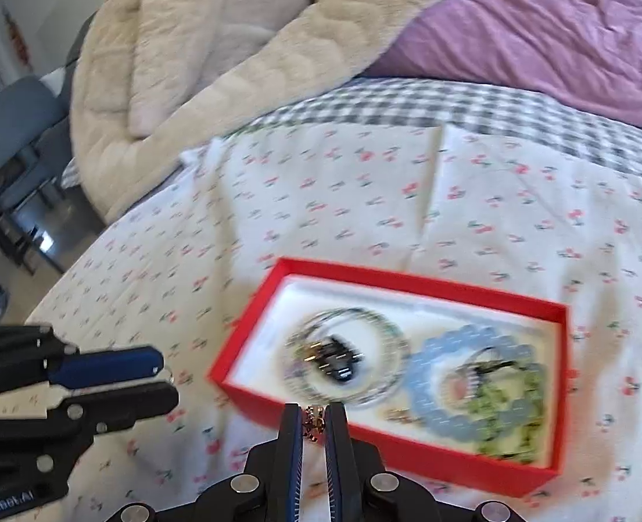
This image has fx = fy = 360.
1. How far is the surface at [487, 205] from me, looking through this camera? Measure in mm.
285
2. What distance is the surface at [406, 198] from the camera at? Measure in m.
0.318
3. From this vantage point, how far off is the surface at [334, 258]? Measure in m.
0.285
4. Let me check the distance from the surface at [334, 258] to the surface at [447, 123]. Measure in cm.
20.2
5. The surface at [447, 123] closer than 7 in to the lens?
nope
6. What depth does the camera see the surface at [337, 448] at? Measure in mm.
86
